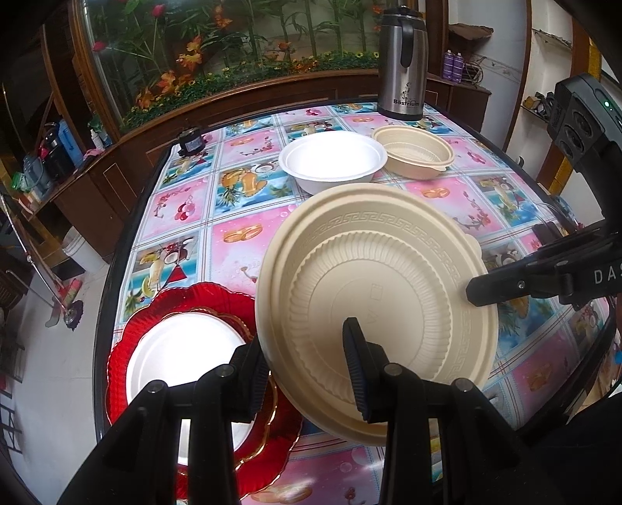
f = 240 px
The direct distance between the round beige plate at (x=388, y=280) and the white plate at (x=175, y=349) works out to 18.9 cm.
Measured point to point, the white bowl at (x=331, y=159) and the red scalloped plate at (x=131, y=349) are 37.8 cm apart.
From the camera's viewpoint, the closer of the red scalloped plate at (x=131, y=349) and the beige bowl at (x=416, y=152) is the red scalloped plate.
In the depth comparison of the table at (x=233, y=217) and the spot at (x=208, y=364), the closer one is the spot at (x=208, y=364).
